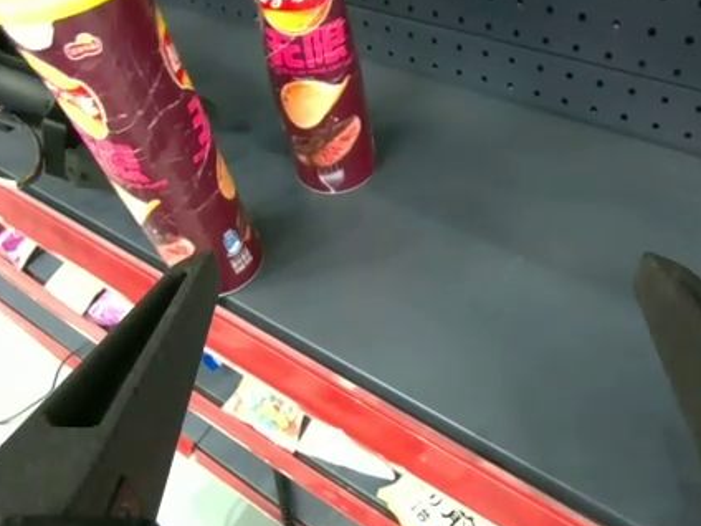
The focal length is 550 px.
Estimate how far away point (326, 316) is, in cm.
35.4
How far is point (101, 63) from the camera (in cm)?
22.9
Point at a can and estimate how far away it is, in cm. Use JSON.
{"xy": [309, 47], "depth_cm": 31.8}
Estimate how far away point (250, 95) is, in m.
0.520
